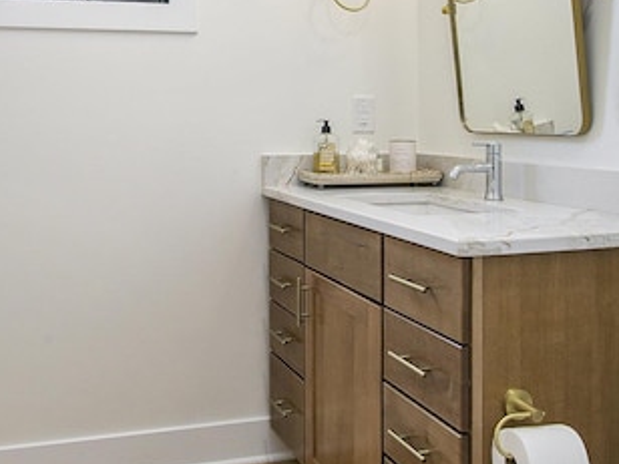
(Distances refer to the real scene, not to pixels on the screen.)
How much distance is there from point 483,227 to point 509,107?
2.34ft

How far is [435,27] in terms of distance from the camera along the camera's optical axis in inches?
107

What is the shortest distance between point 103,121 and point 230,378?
0.92 metres

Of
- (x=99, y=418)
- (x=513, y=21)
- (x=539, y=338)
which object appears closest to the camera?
(x=539, y=338)

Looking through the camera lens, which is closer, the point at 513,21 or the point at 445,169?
the point at 513,21

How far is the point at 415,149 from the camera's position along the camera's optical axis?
273cm

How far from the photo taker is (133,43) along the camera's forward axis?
2.53m

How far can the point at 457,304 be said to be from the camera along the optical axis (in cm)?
151

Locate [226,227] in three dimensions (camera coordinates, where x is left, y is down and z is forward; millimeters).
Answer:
(268, -16, 2684)

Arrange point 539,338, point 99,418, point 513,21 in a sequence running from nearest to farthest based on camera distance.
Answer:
1. point 539,338
2. point 513,21
3. point 99,418

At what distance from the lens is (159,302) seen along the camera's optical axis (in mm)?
2646

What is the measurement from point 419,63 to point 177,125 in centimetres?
86

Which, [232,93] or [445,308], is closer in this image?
[445,308]

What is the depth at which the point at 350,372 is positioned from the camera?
6.65 ft

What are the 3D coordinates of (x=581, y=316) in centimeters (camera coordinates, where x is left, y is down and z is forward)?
(-50, 15, 156)

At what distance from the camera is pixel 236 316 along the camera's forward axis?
272 centimetres

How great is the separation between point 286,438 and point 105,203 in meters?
0.91

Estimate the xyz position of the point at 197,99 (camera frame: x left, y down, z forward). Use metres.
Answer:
(0.35, -0.42, 2.61)

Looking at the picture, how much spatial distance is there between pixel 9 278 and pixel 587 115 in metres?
1.70

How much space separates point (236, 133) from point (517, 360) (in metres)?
1.41

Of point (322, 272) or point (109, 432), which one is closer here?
point (322, 272)

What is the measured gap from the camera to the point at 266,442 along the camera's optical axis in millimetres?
2774

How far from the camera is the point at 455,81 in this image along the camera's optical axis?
8.49 feet
